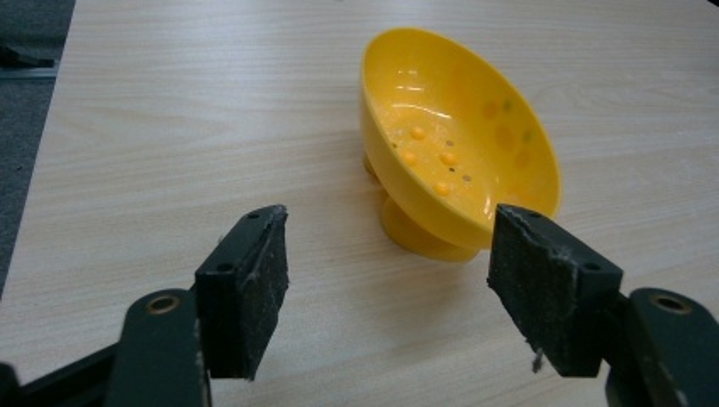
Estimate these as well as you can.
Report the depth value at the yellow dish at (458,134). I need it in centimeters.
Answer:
19.1
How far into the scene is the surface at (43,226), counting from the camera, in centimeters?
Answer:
14.6
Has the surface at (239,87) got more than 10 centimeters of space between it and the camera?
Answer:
Yep
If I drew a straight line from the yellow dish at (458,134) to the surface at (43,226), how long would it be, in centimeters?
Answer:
18.9
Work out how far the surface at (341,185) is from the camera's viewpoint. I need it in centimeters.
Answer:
19.0
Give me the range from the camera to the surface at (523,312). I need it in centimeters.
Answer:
8.6
